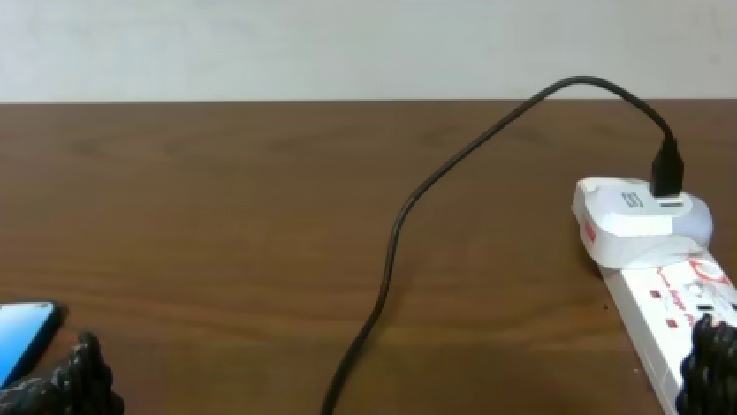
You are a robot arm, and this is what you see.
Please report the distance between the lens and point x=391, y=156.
Approximately 20.0 inches
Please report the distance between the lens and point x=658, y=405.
Approximately 11.1 inches
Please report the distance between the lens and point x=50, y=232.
Approximately 17.2 inches
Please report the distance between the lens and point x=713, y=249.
Approximately 15.0 inches
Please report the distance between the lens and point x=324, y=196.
Approximately 18.0 inches
